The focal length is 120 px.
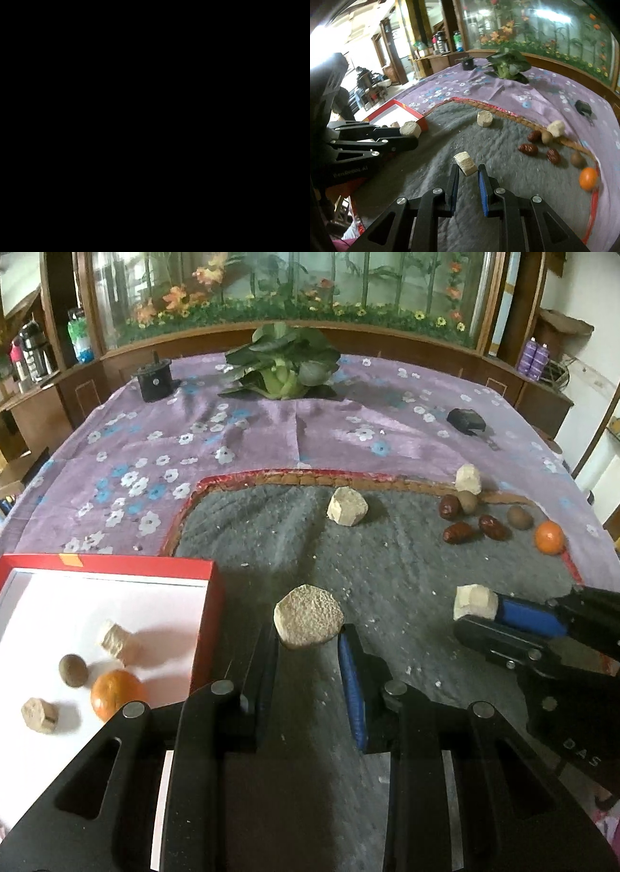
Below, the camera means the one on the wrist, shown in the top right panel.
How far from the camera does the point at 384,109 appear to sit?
358 mm

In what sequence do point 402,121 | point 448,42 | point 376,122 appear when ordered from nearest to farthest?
point 402,121, point 376,122, point 448,42

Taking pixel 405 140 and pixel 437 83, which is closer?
pixel 405 140

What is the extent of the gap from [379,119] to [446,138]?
0.942 feet

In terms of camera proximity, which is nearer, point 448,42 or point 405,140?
point 405,140

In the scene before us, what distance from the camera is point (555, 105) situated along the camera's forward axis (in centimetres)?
24.6

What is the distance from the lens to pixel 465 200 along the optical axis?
0.140 meters

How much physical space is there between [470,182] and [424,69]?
230.0cm

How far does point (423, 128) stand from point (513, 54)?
34.4cm

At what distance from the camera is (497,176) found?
0.511ft

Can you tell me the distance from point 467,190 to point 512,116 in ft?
0.534

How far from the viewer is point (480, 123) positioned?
8.58 inches

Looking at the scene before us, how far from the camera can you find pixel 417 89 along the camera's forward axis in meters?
0.443

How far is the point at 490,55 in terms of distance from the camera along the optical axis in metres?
1.110

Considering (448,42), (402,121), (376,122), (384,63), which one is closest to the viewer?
(402,121)

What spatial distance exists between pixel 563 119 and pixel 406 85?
3776 millimetres

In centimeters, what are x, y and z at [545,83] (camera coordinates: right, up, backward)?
(29.0, 20.0, -33.6)

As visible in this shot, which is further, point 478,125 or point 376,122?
point 376,122

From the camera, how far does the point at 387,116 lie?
32.2cm

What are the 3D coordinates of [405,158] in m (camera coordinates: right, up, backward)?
(-0.110, -0.038, -0.197)

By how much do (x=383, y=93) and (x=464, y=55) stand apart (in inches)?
113.63

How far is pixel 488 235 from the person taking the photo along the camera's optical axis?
0.104 m

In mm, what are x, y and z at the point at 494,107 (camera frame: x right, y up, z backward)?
(62, 65, -249)
